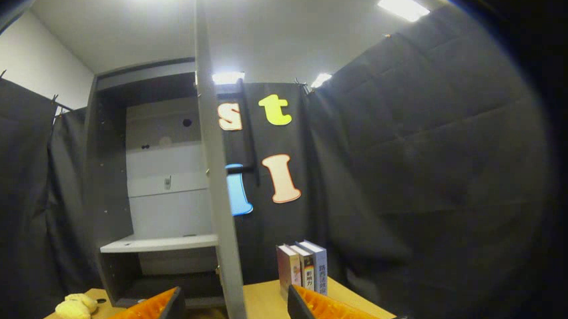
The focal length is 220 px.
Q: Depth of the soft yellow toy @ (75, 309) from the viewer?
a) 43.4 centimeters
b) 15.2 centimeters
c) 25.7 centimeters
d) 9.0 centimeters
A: c
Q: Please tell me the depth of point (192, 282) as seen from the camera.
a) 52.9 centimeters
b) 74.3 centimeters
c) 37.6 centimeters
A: a
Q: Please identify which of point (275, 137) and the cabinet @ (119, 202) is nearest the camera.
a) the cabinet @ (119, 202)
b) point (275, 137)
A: a
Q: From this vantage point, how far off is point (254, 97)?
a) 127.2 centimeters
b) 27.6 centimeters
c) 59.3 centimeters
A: a
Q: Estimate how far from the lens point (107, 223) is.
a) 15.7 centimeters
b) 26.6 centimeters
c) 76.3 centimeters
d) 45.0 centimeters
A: d
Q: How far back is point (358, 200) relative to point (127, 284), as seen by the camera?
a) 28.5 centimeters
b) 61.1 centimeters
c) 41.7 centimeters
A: b
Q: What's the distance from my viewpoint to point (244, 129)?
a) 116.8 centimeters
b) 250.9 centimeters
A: a
